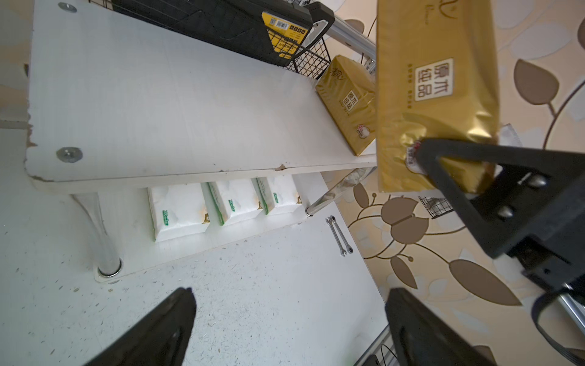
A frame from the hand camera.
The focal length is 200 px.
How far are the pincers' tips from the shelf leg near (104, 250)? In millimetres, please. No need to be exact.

272 millimetres

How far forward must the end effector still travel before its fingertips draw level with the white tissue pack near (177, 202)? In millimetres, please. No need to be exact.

257 millimetres

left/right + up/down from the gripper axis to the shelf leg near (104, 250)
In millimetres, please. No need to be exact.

225 millimetres left, 91 millimetres down

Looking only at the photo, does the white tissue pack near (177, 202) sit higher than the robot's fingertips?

yes

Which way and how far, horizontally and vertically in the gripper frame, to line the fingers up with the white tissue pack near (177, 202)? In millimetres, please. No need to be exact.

209 millimetres left, 112 millimetres down

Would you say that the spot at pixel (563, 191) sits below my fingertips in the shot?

no

